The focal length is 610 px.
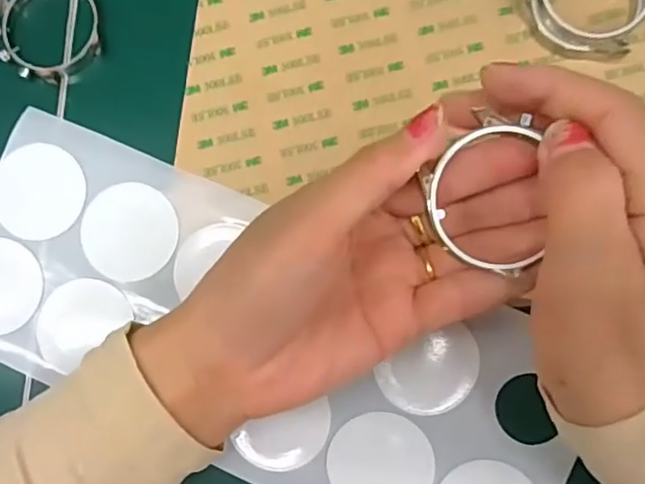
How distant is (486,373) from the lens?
0.253m

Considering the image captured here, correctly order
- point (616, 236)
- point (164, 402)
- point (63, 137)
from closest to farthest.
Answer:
point (616, 236), point (164, 402), point (63, 137)

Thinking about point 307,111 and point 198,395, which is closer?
point 198,395

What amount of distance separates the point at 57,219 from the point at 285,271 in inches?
5.26

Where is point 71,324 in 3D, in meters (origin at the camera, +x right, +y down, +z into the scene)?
(-0.110, 0.036, 0.258)

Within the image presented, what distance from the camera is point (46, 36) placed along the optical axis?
286 millimetres

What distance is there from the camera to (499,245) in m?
0.213

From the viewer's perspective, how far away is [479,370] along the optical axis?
0.253 meters

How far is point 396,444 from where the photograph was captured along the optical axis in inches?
10.36

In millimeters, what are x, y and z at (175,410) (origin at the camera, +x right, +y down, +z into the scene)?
(-50, 58, 202)

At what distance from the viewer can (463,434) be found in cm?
24.9

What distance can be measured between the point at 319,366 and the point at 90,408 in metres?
0.080

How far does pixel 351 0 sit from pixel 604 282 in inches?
6.97

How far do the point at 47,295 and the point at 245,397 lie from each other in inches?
4.59

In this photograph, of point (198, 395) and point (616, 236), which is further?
point (198, 395)

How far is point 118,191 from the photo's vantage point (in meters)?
0.270

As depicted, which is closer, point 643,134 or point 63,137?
point 643,134

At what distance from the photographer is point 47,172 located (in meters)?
0.272

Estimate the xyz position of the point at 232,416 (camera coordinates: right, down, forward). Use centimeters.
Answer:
(-3.1, 6.1, 20.6)

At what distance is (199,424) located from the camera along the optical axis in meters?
0.206

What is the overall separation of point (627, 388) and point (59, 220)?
229 mm

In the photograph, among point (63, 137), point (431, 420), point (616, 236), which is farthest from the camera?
point (63, 137)

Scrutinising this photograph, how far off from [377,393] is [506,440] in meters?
0.055
